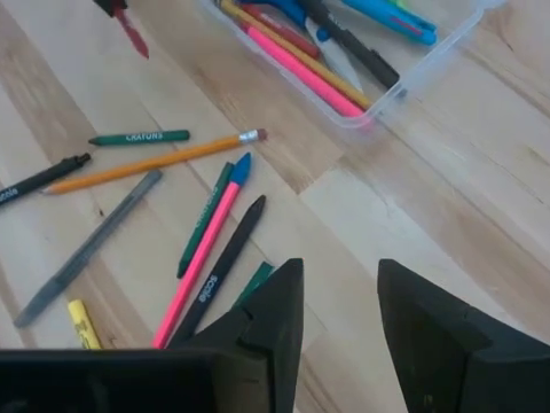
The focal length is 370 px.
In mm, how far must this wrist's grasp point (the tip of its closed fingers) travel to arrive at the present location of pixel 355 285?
134

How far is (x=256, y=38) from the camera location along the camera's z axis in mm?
292

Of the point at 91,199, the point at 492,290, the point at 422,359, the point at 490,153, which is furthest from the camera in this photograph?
the point at 91,199

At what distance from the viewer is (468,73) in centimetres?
25.2

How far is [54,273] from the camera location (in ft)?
0.968

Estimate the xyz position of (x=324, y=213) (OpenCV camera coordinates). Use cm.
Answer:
(3.4, 0.5, 25.2)

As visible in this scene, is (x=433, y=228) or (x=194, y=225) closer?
(x=433, y=228)

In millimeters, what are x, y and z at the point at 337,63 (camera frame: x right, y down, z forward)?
(47, -107, 277)

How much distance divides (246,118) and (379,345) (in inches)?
7.33

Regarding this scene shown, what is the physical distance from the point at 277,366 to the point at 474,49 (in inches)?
10.87

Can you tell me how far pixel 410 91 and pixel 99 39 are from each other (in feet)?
0.917

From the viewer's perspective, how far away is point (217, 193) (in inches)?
10.67

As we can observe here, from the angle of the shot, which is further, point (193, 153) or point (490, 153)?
point (193, 153)

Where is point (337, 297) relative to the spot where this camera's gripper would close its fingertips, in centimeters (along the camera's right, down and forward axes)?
(2.0, 3.9, 12.8)

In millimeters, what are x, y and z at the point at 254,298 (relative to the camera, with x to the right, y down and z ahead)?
(-4, 19, 79)

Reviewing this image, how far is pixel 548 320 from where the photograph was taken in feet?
0.658

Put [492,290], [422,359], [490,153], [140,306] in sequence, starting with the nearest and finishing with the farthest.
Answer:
[422,359] → [492,290] → [490,153] → [140,306]

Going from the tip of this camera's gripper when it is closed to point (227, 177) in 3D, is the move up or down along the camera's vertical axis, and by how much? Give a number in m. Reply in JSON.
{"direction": "up", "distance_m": 0.040}

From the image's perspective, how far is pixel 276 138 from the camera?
0.277m

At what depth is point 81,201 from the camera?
30.6cm

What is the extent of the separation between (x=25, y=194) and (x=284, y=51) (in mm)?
241

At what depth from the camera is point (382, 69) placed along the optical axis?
260mm

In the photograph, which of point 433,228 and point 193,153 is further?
point 193,153

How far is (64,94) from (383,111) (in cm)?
27.5

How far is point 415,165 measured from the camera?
244mm

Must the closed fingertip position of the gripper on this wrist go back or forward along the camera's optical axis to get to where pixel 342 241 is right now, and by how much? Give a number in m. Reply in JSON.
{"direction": "forward", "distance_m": 0.136}

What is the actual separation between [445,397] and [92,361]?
5.8 centimetres
